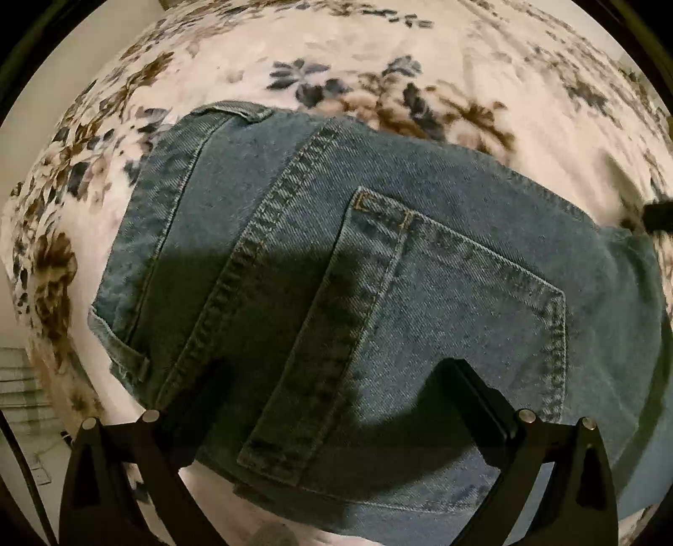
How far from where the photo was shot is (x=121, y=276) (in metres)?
0.106

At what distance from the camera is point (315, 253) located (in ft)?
0.345

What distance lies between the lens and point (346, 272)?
0.103 m

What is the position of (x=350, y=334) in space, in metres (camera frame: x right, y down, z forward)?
(0.005, 0.020, 0.101)

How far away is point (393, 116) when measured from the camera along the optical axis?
133 millimetres

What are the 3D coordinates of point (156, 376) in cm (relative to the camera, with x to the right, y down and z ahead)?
(-9.2, 4.7, 10.1)

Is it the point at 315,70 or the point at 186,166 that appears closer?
the point at 186,166

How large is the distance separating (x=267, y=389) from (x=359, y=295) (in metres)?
0.055

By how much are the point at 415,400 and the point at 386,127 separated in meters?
0.147

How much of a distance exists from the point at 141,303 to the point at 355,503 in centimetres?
14.7

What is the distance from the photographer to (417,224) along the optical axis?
0.103 meters

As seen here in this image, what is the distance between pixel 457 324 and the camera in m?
0.098

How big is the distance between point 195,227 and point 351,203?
75 mm

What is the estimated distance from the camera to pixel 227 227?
10.8cm

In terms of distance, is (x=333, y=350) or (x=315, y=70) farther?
(x=315, y=70)

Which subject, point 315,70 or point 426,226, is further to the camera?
point 315,70

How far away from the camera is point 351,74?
0.139 meters
